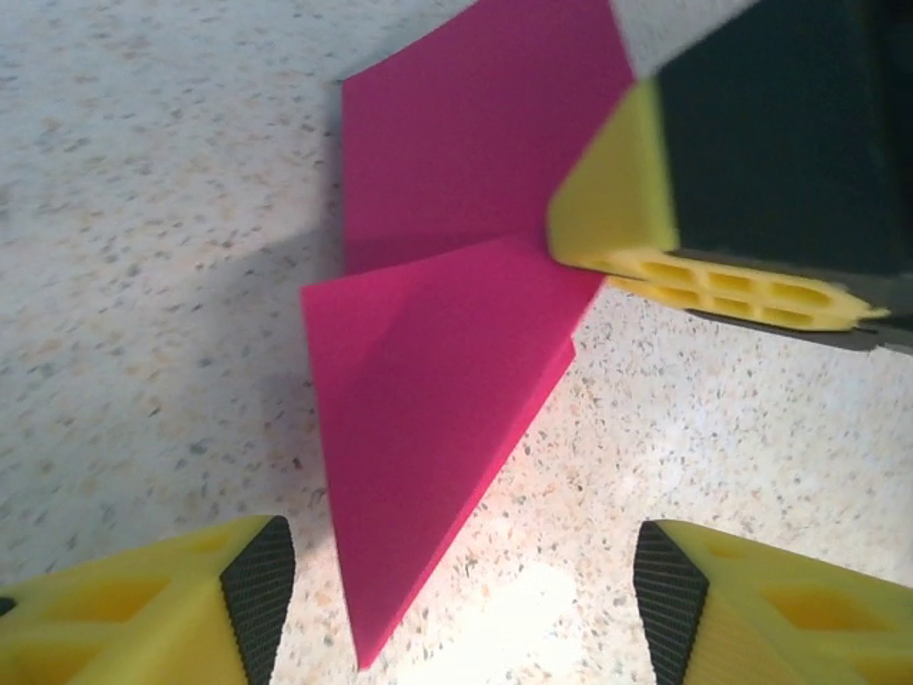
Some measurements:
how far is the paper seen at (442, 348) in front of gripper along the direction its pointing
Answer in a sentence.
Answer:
Ignoring sideways offset, the paper seen at (442, 348) is ahead of the fingertips along the gripper's pointing direction by 2.1 in.
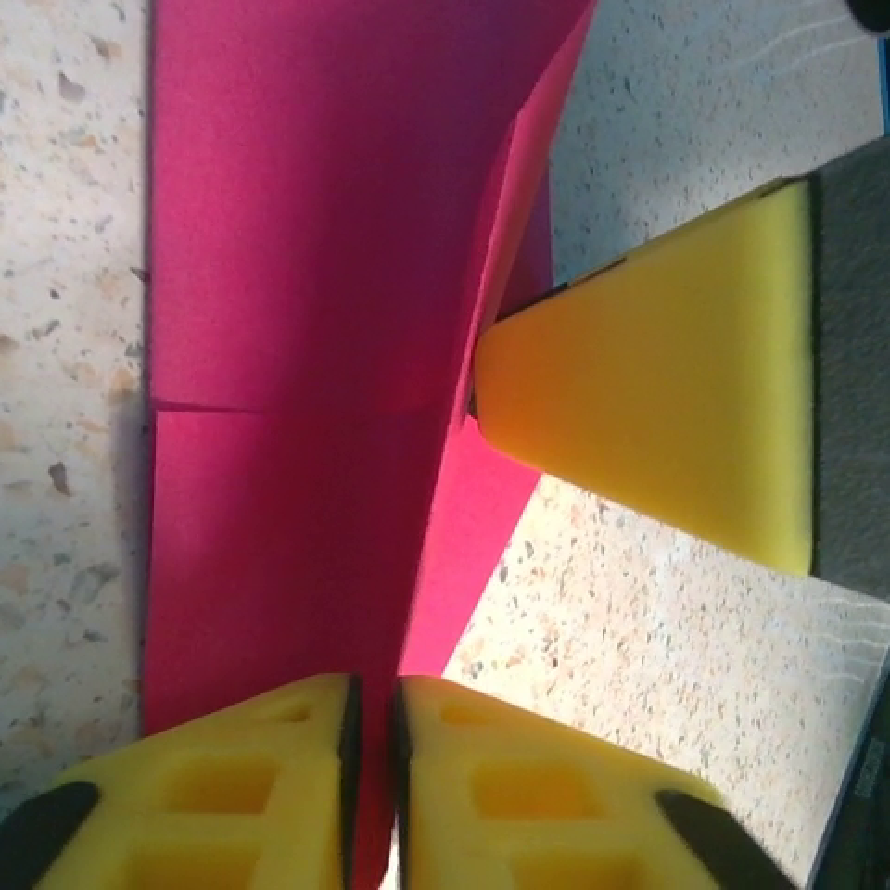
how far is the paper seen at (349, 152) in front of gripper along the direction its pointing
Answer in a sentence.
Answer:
Ignoring sideways offset, the paper seen at (349, 152) is ahead of the fingertips along the gripper's pointing direction by 1.8 in.
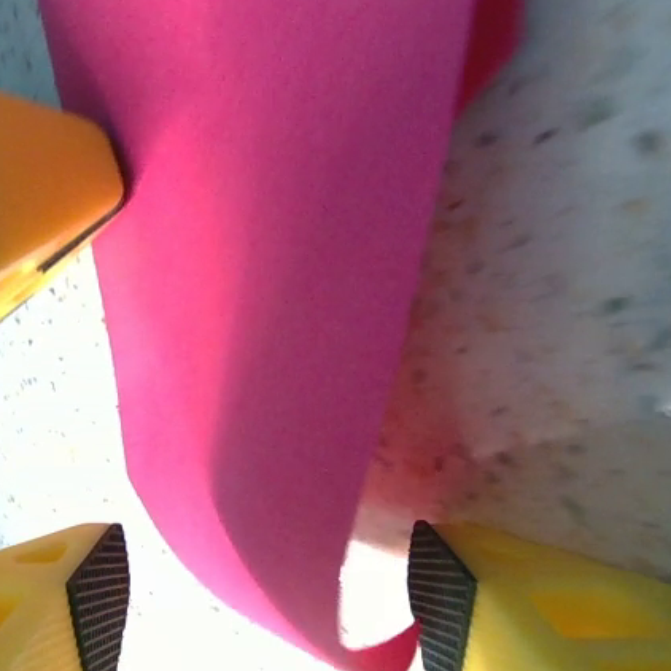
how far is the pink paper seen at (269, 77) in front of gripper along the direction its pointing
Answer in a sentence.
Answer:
Ignoring sideways offset, the pink paper seen at (269, 77) is ahead of the fingertips along the gripper's pointing direction by 0.8 in.
